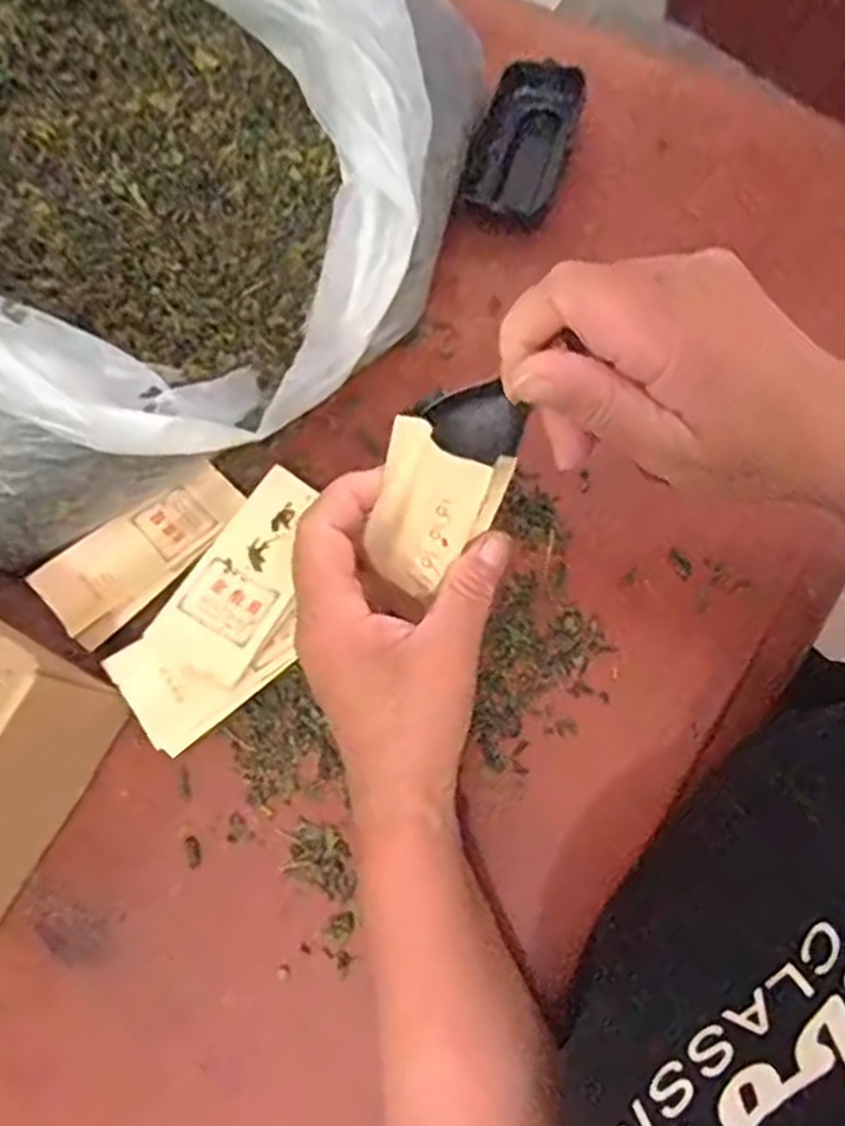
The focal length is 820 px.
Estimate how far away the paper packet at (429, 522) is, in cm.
34.8
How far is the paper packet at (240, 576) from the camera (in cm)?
41.5
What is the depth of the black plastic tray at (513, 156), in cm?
48.0
